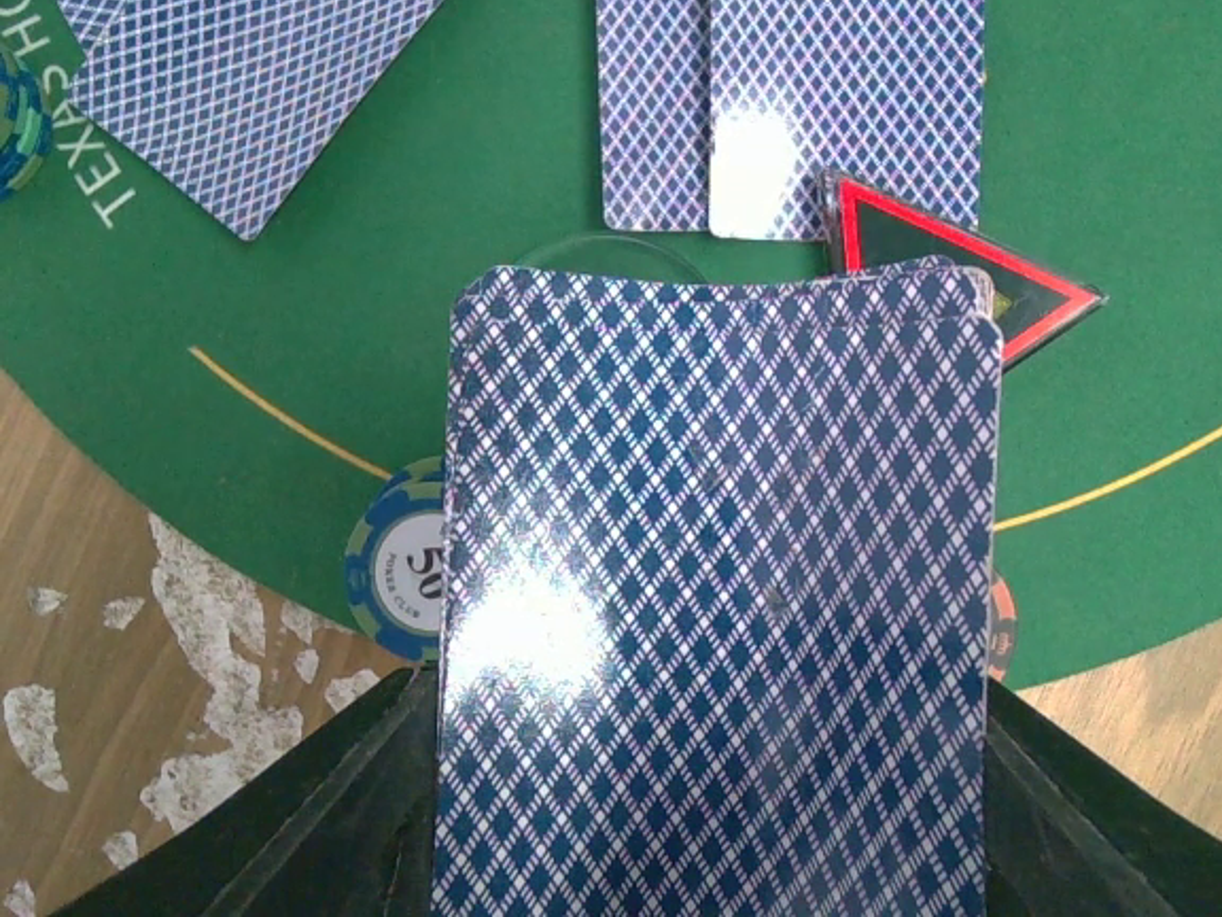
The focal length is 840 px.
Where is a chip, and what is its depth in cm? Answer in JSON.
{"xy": [393, 557], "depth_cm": 18.3}
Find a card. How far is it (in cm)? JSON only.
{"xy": [845, 3], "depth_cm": 18.7}
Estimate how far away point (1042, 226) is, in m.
0.190
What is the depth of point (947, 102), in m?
0.187
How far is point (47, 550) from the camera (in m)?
0.199
